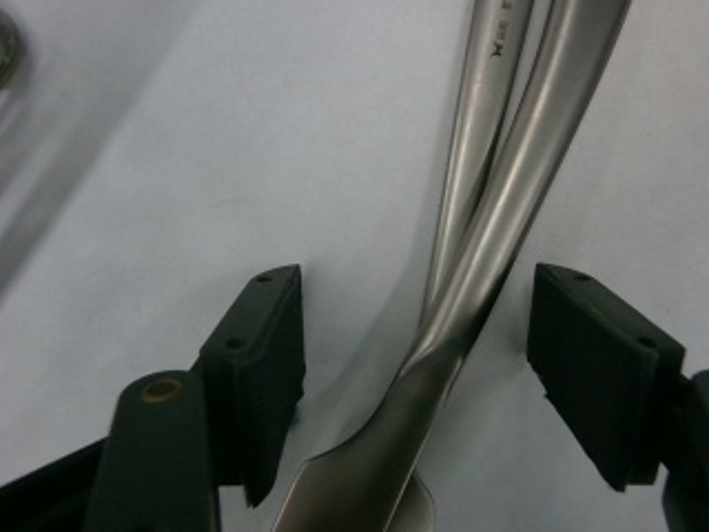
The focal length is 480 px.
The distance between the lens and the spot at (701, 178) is 4 in.
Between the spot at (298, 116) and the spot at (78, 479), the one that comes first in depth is the spot at (78, 479).
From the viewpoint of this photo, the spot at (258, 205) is 4 in away.
